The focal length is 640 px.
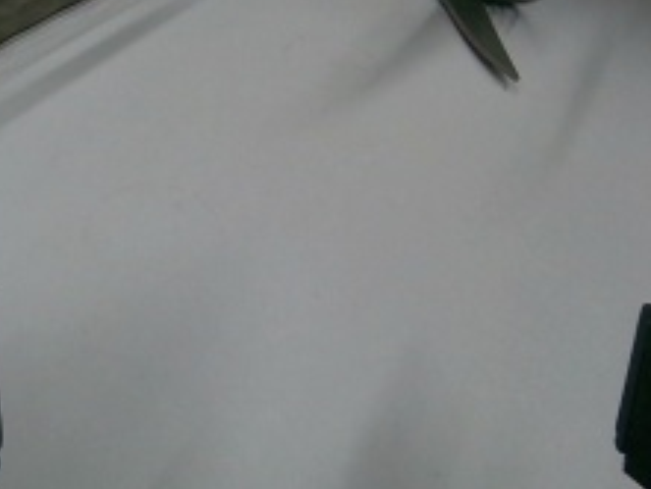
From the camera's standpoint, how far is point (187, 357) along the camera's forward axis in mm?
156

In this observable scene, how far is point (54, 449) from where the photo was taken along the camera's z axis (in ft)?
0.432

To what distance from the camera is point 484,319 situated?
19.1cm

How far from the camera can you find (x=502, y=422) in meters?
0.168

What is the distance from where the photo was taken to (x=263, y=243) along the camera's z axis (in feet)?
0.621

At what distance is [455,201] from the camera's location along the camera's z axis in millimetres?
225

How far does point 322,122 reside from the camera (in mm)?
237

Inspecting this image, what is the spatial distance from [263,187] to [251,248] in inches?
1.08

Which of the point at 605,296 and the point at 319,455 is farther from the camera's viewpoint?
the point at 605,296

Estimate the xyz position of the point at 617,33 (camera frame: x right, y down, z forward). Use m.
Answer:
(0.145, -0.105, 0.347)

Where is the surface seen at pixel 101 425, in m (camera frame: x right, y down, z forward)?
(-0.051, 0.041, 0.138)

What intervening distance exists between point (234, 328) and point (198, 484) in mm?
43

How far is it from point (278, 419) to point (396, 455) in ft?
0.096

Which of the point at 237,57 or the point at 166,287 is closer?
the point at 166,287

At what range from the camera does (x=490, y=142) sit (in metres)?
0.253

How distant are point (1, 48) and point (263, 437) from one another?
0.565ft

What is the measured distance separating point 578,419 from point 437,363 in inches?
1.55

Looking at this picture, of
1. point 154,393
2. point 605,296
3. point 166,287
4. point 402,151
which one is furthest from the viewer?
point 402,151

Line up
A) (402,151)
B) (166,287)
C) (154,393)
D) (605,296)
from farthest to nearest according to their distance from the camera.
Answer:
(402,151) > (605,296) > (166,287) > (154,393)

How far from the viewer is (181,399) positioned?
14.8cm

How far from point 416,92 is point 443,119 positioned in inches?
0.70

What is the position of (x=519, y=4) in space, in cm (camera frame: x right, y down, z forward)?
(9.7, -12.1, 34.5)

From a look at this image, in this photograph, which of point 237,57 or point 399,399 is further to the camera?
point 237,57
